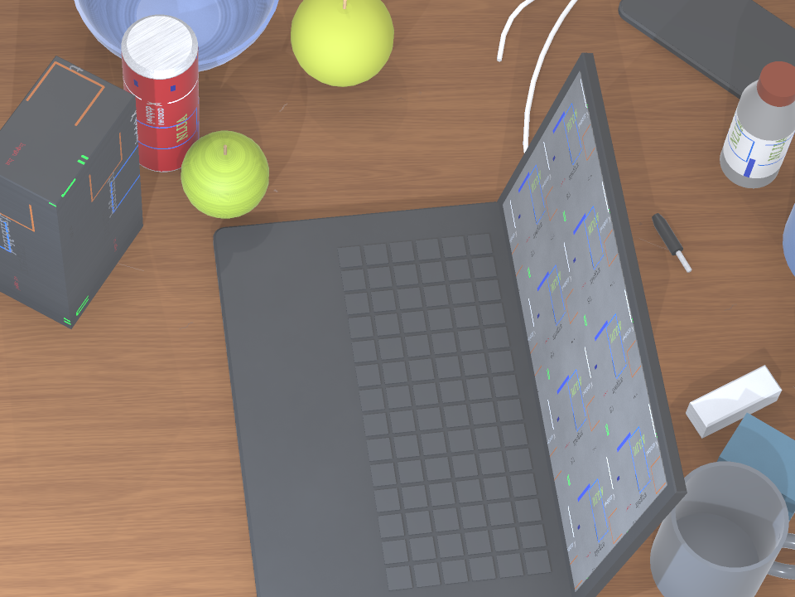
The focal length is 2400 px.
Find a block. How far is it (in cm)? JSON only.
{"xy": [733, 401], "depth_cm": 168.0}
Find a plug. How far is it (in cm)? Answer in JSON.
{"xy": [670, 239], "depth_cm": 175.1}
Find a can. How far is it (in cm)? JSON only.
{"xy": [162, 88], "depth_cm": 165.5}
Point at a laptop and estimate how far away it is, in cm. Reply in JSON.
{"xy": [453, 385], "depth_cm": 168.1}
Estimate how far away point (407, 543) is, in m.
1.62
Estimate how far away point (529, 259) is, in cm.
168.9
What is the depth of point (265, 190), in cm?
172.4
